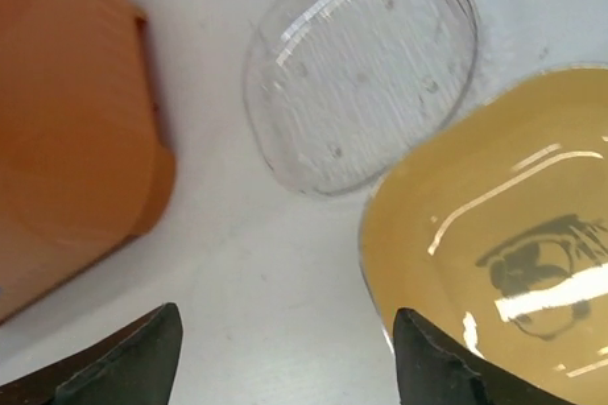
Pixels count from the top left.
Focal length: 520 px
The range from the camera to the bin at (4, 122) is 0.273 meters.
In the gripper's forward direction, the gap from the tips to the yellow plate at (558, 234) measures 0.077 meters.
To center on the bin at (4, 122), the arm must translate left.
Compared with the fingertips, the yellow plate at (558, 234) sits off to the side by 0.120 meters right.
